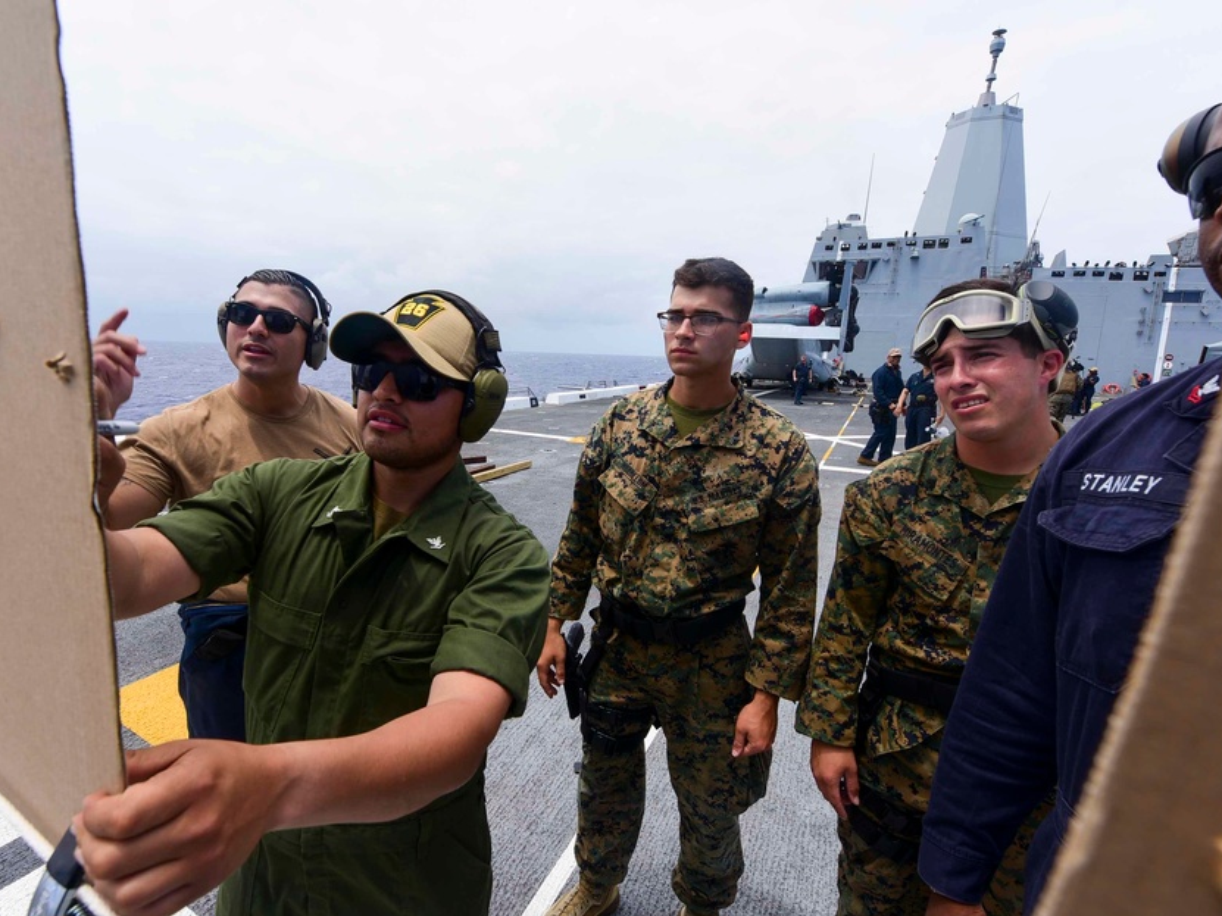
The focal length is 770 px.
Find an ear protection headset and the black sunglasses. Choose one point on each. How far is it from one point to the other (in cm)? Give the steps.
Ear protection headset: pixel (484, 372), depth ≈ 108.7 cm
Black sunglasses: pixel (402, 378), depth ≈ 101.5 cm
Difference in the image plane ≈ 10.4 cm
Depth difference = 108.7 - 101.5 = 7.2 cm
Total distance = √(difference in the image plane² + depth difference²) = √(10.4² + 7.2²) = 12.6 cm
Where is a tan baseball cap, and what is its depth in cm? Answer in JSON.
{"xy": [415, 331], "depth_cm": 102.8}
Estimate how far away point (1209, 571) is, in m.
0.357
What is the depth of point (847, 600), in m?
1.303
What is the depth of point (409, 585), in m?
0.985
